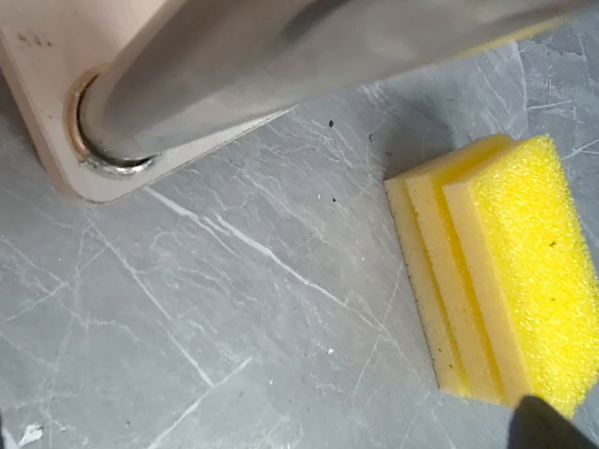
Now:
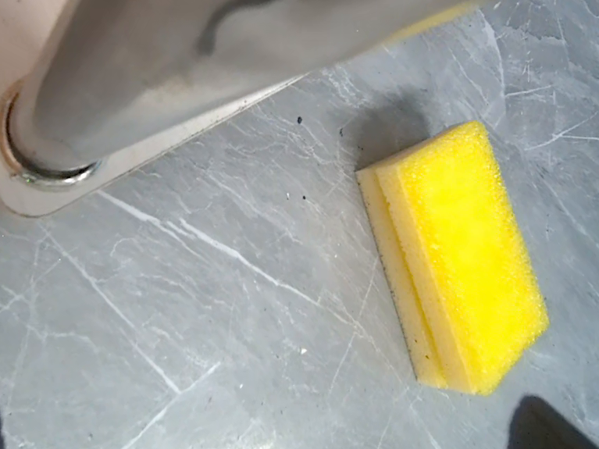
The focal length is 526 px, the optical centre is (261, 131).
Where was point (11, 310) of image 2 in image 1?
[56, 296]
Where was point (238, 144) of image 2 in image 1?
[273, 145]
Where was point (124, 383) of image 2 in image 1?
[160, 374]
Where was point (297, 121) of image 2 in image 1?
[328, 125]
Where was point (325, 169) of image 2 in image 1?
[354, 173]
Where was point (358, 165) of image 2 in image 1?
[387, 172]
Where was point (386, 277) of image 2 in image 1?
[410, 282]
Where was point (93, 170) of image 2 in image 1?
[153, 161]
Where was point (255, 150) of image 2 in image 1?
[289, 151]
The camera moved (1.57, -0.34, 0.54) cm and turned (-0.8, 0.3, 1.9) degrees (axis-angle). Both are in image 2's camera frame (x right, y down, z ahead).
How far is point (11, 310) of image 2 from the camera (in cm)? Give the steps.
Same point in image 1: (56, 296)
Lens distortion: small, but non-square pixels can throw off triangulation
Estimated depth ≈ 19.4 cm
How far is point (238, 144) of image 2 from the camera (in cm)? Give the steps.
Same point in image 1: (273, 145)
Lens distortion: small
With the camera's turn undone = (273, 145) rotated by (0.8, -0.3, -1.9) degrees = (271, 137)
Shift in x = 271 − 238 = 33 px
Pixels from centre = 271 − 261 = 10 px
Depth = (focal length × move right − pixels from centre × move ahead) ÷ shift = (526 × 1.57 − 10 × 0.54) ÷ 33 = (825.82 − 5.4) ÷ 33 = 820.42 ÷ 33 = 24.9 cm
